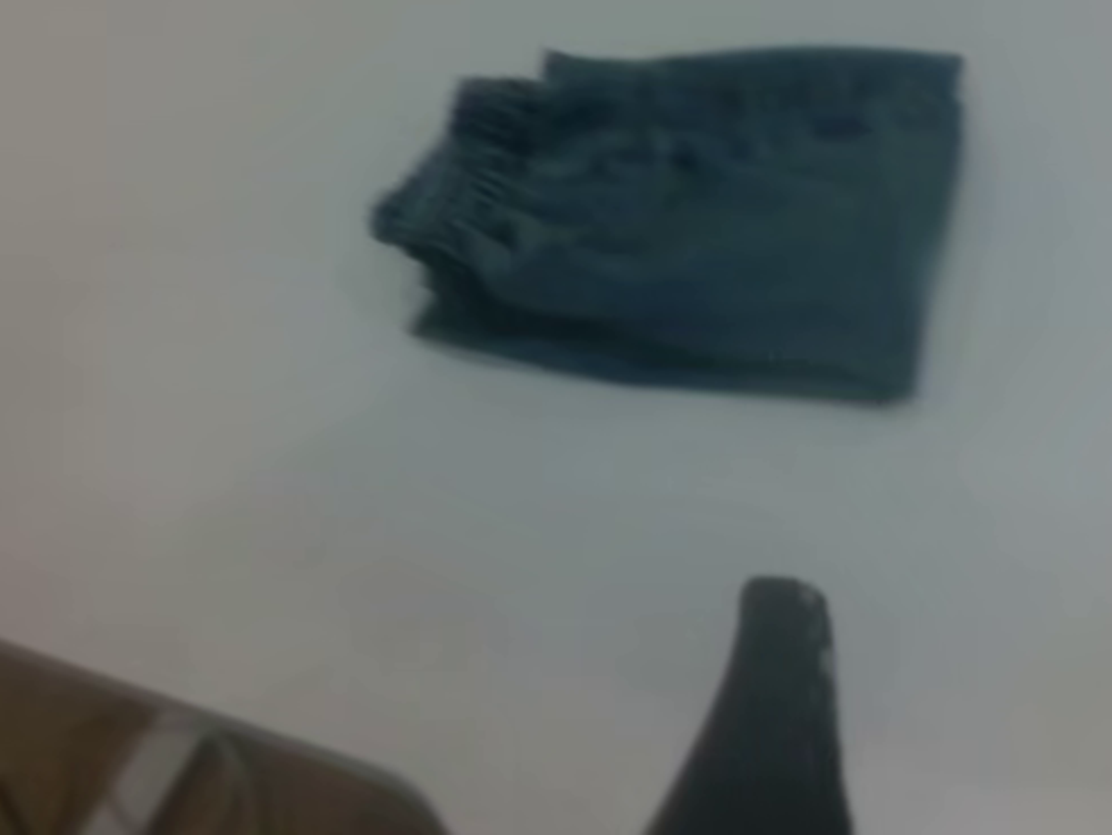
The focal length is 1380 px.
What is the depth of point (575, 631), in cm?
57.0
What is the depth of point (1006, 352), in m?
0.630
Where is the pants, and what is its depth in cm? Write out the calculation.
Position in the image: (691, 221)
Endpoints: (396, 188), (945, 232)
Size in the image = √((945 − 396)² + (232 − 188)²) = 551 px
Real size ≈ 27.0 cm
Distance = focal length × real size ÷ size in the image = 1380 × 27.0 ÷ 551 = 67.6 cm
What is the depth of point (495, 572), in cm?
59.3
